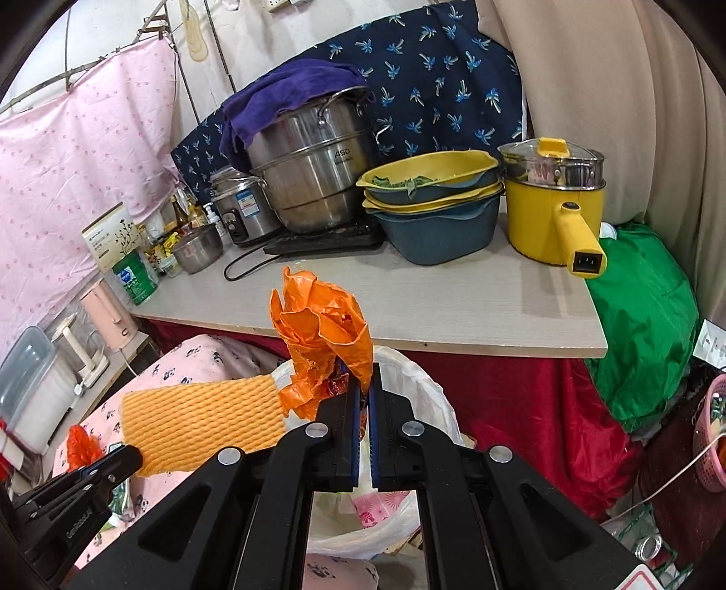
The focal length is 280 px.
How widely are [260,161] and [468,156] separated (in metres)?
0.402

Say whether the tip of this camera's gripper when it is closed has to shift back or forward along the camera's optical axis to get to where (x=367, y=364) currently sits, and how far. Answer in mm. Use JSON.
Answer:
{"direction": "back", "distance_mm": 19}

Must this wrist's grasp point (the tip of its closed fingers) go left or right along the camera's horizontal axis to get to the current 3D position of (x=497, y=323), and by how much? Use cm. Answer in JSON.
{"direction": "right", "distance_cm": 15.1}

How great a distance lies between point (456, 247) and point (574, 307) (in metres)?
0.199

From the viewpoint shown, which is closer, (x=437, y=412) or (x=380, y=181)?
(x=437, y=412)

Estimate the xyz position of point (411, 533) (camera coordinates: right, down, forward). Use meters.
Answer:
(0.040, 0.197, 0.182)

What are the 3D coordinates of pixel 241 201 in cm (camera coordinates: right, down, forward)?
(-34.7, -29.1, 70.2)

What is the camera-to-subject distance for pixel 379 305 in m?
0.388

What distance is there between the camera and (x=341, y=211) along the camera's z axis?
0.543 meters

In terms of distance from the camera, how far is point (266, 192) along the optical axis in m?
0.540

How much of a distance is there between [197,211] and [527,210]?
1.207m

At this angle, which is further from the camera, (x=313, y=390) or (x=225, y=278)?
(x=225, y=278)

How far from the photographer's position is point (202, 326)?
523mm

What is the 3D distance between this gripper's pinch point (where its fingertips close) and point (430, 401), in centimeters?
15.6

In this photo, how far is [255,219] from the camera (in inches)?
29.05

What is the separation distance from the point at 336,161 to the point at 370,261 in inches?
7.93

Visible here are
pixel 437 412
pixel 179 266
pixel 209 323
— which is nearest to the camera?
pixel 437 412

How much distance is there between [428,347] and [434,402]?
74 millimetres

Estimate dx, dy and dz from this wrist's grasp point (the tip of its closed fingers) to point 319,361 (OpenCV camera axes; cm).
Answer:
(-2.4, -0.8, 1.0)

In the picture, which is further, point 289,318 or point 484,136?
point 484,136

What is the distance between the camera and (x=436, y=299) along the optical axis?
36.4 cm

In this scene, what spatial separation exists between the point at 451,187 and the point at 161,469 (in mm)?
415

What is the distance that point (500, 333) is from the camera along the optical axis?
28.4 cm

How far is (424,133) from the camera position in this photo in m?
0.691

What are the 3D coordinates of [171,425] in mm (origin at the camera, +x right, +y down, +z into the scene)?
(-136, 84, 150)

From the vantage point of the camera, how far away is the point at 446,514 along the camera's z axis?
0.047 metres

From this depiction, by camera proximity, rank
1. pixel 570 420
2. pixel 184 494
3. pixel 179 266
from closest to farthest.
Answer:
pixel 184 494 → pixel 570 420 → pixel 179 266
